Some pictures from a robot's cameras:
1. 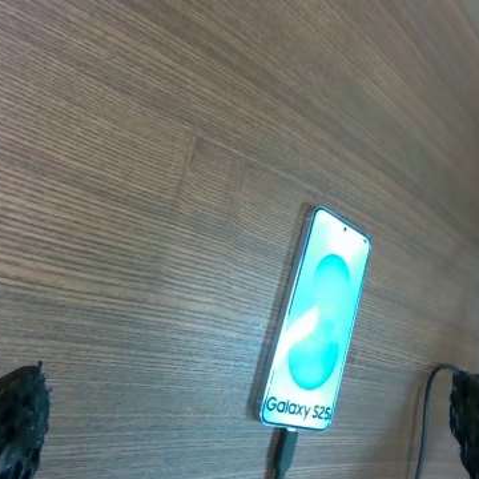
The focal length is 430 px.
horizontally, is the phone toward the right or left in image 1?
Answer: right
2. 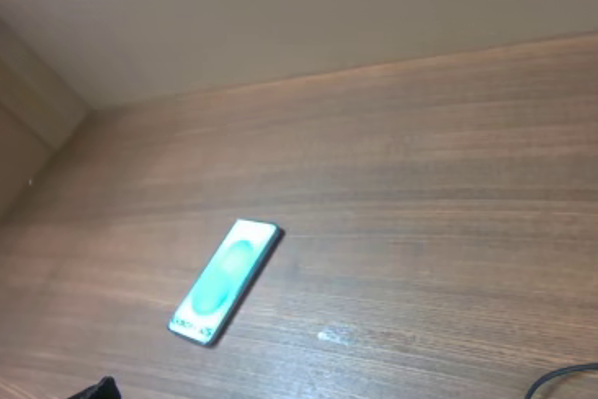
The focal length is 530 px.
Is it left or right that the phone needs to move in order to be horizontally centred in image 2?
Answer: right
